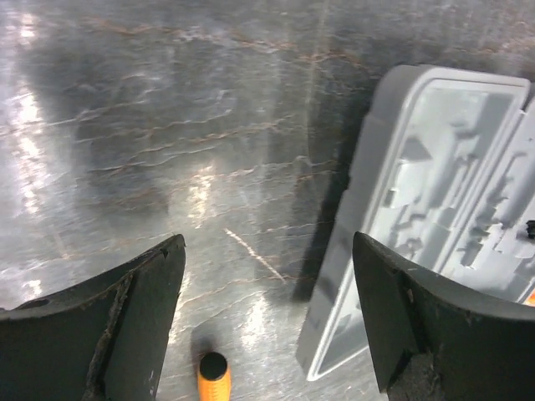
How far from the camera would you say the case at (443, 192) is?
a. 21.4 cm
b. 13.1 cm
Answer: a.
To center the gripper on the case at (443, 192), go left or right?
a. right
b. left
Answer: a.
